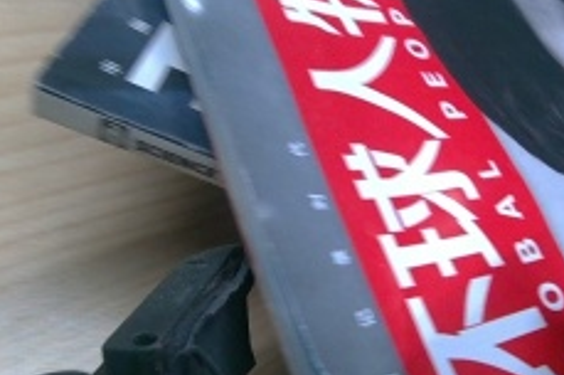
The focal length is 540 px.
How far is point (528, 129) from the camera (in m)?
0.127
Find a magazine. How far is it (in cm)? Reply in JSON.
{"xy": [483, 109], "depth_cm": 12.1}
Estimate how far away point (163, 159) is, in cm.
9.9
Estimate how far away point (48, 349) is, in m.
0.121
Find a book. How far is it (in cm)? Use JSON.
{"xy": [114, 85], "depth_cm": 9.6}
